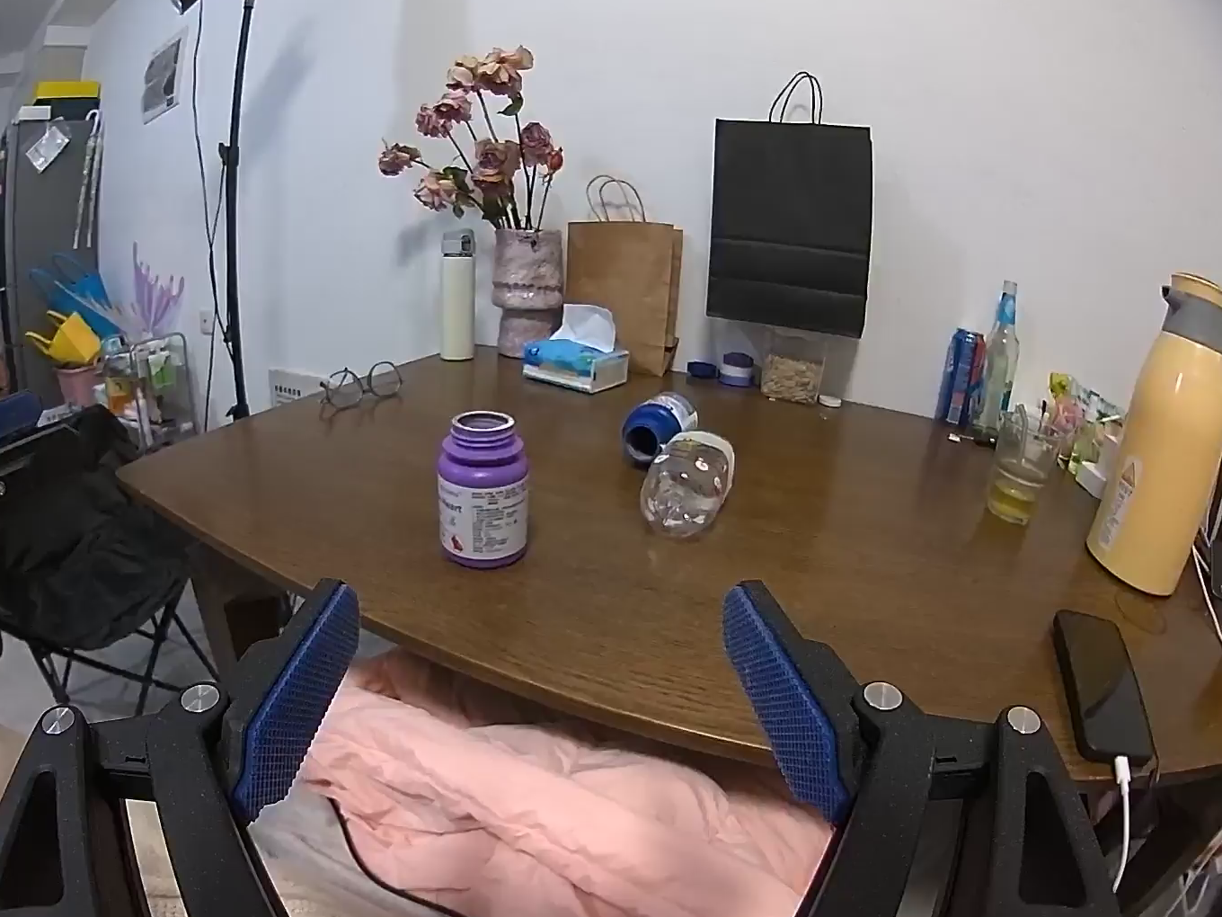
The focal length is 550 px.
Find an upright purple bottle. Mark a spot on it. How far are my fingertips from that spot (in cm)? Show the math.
Where the fingertips would meet: pixel (545, 585), depth ~ 12.9 cm
Upright purple bottle: pixel (483, 494), depth ~ 35.4 cm
Ahead = object depth - fingertip depth = 35.4 - 12.9 = 22.5 cm
Right of the fingertips ~ -3.8 cm
Down from the fingertips ~ 0.3 cm
Total distance = sqrt(ahead**2 + right**2 + down**2) = sqrt(22.5**2 + (-3.8)**2 + 0.3**2) = 22.8 cm
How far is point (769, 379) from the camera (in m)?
0.83
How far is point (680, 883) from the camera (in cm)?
18.0
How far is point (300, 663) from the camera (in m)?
0.08
